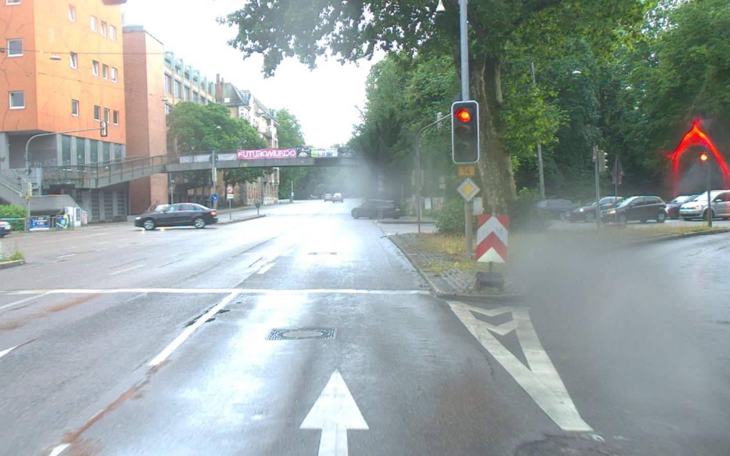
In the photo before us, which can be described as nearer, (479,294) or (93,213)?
(479,294)

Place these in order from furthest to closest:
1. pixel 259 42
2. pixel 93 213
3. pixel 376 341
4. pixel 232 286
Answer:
pixel 93 213 → pixel 259 42 → pixel 232 286 → pixel 376 341

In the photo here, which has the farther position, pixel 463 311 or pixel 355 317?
pixel 463 311

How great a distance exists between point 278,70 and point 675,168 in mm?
48269

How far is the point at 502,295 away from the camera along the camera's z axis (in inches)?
520

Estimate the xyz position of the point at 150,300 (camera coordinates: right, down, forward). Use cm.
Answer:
(-336, 109, 1269)

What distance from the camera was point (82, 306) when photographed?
39.0ft

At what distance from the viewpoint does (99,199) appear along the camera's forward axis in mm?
74652

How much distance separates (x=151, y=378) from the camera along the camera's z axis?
703cm

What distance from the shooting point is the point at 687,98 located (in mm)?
68156

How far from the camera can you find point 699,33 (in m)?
65.6

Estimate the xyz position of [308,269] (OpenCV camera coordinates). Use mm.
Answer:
(-1236, 873, 18008)

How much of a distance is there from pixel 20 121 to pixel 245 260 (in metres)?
49.8

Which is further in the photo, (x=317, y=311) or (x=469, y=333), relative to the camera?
(x=317, y=311)

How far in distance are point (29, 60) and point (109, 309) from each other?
58623 mm

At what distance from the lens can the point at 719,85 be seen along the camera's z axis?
1506cm

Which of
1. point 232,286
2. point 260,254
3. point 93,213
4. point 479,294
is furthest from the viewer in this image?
point 93,213

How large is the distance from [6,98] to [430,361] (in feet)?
210

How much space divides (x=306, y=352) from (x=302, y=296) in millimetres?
4849

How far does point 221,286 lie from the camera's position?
1441 centimetres

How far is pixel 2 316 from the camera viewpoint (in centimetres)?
1069

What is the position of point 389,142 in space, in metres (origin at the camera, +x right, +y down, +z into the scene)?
(2.16, -7.22, 72.95)

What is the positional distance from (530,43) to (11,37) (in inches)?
1860
